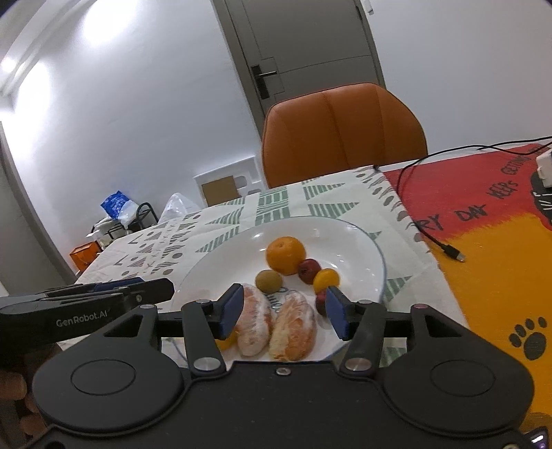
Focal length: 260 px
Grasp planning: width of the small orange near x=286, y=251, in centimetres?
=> 3.7
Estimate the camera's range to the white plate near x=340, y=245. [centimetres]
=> 26.4
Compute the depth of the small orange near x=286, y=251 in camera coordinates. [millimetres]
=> 263
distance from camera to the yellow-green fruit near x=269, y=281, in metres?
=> 0.255
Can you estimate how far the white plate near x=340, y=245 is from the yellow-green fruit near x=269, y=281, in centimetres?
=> 8.2
